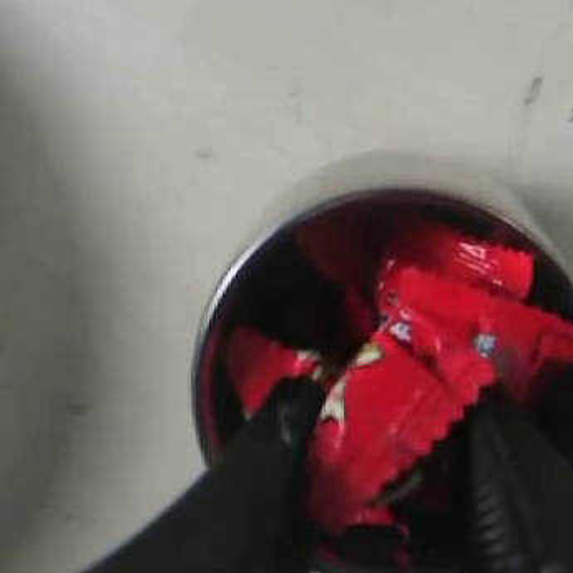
how do i move the hand so it points straight at the red candy located at (402, 430), left/right and up/down
Give it in mm. A rough figure will do.

right by 1 millimetre / up by 11 millimetres

